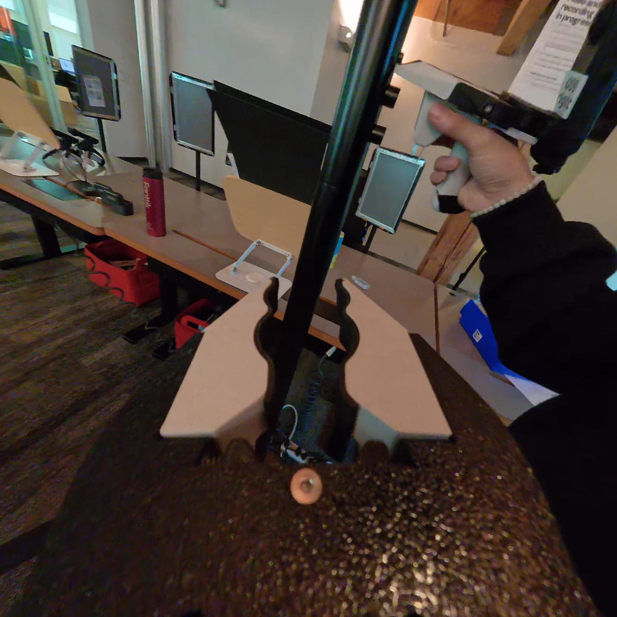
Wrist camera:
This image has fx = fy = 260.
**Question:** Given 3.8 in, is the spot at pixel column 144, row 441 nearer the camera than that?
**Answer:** Yes

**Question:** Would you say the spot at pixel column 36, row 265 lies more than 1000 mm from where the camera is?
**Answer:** Yes

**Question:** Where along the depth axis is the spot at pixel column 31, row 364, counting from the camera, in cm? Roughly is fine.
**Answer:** Around 119 cm

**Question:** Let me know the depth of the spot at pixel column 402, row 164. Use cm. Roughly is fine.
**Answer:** Around 112 cm

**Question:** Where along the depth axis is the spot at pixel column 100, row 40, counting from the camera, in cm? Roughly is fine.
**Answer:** Around 321 cm

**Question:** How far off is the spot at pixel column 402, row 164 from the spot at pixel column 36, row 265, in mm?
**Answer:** Around 2314 mm

